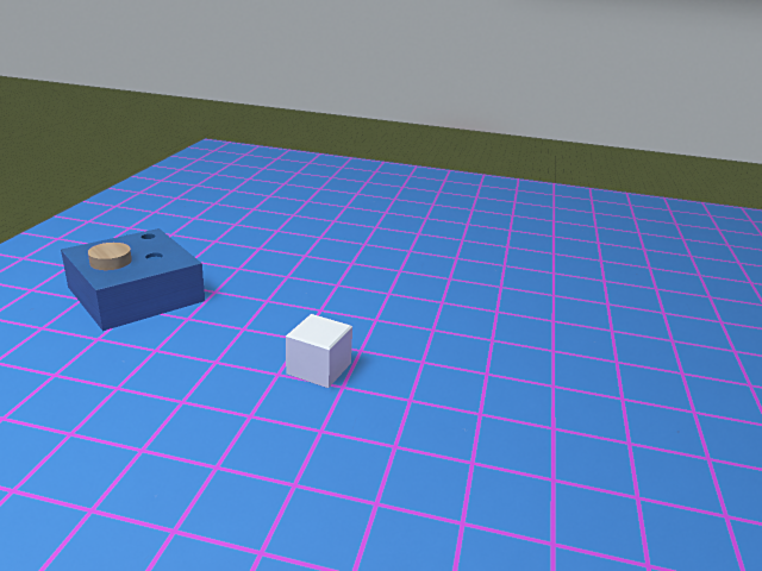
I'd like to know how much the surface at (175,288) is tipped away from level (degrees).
90
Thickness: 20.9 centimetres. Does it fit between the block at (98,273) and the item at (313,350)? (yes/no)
No
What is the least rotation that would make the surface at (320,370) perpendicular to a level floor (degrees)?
0
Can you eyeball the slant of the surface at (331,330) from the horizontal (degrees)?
0
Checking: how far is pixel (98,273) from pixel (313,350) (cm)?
18.7
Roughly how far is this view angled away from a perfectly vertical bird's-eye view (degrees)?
62
